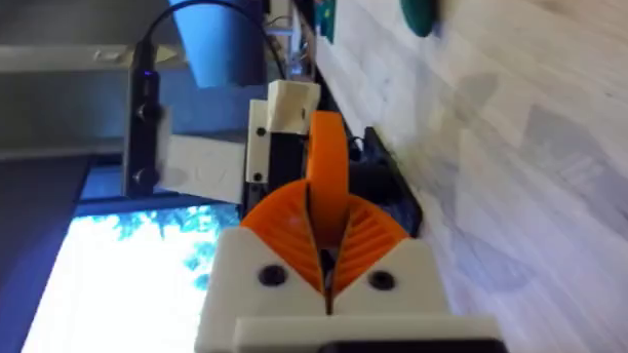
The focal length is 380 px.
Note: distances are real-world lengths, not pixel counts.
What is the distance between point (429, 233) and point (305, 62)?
134.0 centimetres

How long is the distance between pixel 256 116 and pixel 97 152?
11.955ft

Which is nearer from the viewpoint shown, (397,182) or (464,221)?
(464,221)

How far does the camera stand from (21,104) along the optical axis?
2922 mm

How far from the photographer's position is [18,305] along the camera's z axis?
97.96 inches

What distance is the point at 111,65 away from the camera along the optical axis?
2.800 m

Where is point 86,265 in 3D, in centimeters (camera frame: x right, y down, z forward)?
(-183.9, 72.0, 307.1)

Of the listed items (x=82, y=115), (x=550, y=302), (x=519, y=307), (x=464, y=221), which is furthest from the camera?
(x=82, y=115)

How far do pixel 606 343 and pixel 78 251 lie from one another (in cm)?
359.8

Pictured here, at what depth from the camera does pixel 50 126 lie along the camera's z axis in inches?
123.36

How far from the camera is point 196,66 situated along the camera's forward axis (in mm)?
1817

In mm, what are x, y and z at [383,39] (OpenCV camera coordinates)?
(94, -186, 506)

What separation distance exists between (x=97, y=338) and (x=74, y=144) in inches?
64.62

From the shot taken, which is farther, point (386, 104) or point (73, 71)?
point (73, 71)

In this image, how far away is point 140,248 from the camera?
318.7 centimetres

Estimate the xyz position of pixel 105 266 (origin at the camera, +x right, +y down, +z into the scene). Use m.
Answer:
(-1.701, 0.733, 3.090)

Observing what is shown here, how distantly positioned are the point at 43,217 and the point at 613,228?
354.3cm

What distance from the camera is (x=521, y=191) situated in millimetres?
274

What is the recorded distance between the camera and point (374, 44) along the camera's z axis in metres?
0.543

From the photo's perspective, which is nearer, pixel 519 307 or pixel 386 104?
pixel 519 307

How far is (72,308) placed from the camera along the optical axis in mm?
2916

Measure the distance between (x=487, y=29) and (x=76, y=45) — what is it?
326.3 cm

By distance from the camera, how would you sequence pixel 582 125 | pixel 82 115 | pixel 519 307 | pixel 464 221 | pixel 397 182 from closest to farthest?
1. pixel 582 125
2. pixel 519 307
3. pixel 464 221
4. pixel 397 182
5. pixel 82 115
